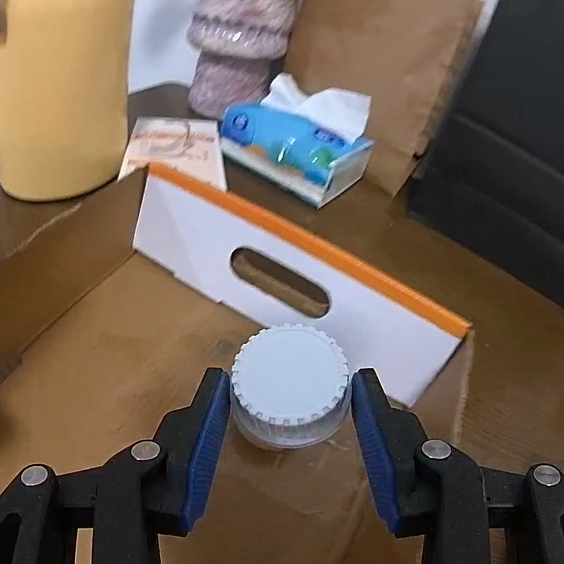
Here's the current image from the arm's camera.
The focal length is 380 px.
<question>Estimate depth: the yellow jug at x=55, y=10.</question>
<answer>The yellow jug at x=55, y=10 appears at a camera distance of 0.181 meters.</answer>
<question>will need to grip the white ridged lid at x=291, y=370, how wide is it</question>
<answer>The white ridged lid at x=291, y=370 is roughly 0.035 meters across.</answer>
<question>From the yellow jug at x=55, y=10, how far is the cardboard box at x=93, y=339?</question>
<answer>The real-world distance between the yellow jug at x=55, y=10 and the cardboard box at x=93, y=339 is approximately 0.230 meters.</answer>
